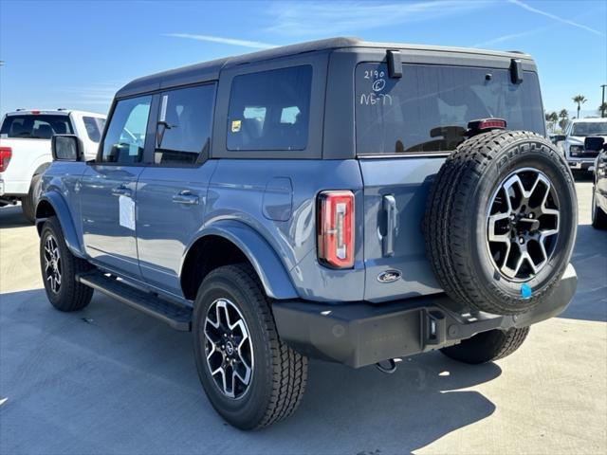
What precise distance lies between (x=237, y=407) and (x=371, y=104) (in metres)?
1.74

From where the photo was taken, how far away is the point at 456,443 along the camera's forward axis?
3045 millimetres

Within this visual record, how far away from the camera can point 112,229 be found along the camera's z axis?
4453 millimetres

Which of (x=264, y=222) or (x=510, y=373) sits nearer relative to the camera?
(x=264, y=222)

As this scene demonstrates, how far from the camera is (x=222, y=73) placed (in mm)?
3488

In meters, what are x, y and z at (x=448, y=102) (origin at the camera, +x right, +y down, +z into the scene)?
(0.76, -0.65, 3.09)

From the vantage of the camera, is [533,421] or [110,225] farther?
[110,225]

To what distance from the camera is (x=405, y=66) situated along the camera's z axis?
2.94 meters

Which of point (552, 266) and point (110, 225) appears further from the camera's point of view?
point (110, 225)

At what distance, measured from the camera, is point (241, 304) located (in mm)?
3049

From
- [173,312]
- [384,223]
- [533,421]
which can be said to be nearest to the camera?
[384,223]

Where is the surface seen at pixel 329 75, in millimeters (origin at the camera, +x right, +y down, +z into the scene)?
(124, -721, 2783)

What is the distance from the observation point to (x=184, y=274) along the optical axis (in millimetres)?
3707

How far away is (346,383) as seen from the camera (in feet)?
12.5

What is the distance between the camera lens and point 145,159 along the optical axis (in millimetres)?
4141

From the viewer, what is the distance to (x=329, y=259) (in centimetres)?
266

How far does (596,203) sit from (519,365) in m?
5.65

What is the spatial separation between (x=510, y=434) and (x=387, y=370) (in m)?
0.73

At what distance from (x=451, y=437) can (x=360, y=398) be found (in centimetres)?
65

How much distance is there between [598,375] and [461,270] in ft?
6.18

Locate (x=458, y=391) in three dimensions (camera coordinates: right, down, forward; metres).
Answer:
(0.96, 1.02, 3.65)

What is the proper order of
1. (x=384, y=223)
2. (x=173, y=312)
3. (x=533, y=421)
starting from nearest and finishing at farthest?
(x=384, y=223) → (x=533, y=421) → (x=173, y=312)

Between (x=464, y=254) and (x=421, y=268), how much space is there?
29 centimetres
